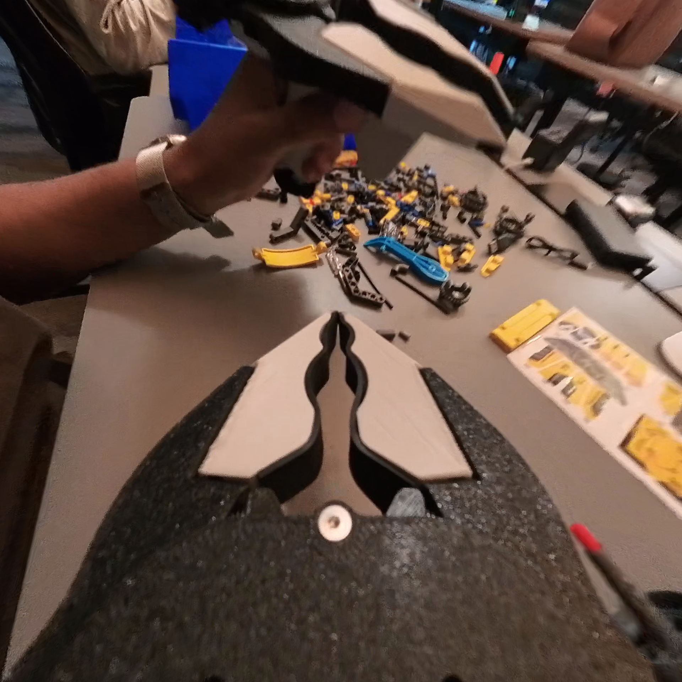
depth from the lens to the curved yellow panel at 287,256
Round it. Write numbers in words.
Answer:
Eleven inches.
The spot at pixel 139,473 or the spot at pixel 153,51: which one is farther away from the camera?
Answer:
The spot at pixel 153,51.
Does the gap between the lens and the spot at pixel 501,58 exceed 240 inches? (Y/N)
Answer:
N.
